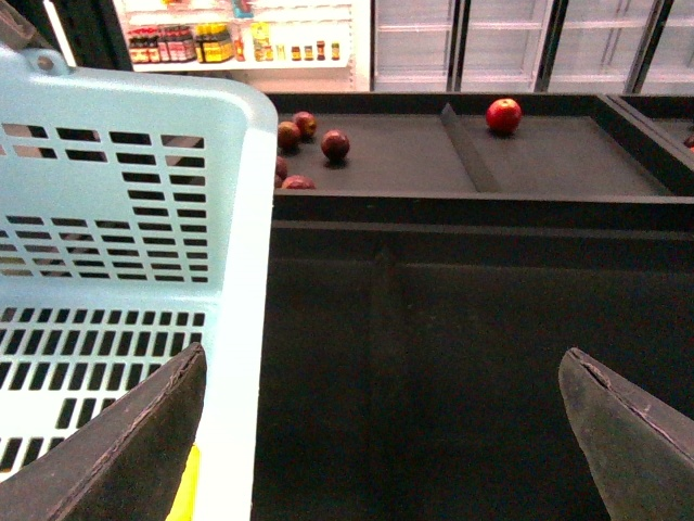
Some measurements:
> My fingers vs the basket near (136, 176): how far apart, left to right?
left 152 millimetres
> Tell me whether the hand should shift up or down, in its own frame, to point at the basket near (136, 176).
down
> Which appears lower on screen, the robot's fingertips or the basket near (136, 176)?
the robot's fingertips
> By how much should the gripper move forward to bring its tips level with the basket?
206 millimetres
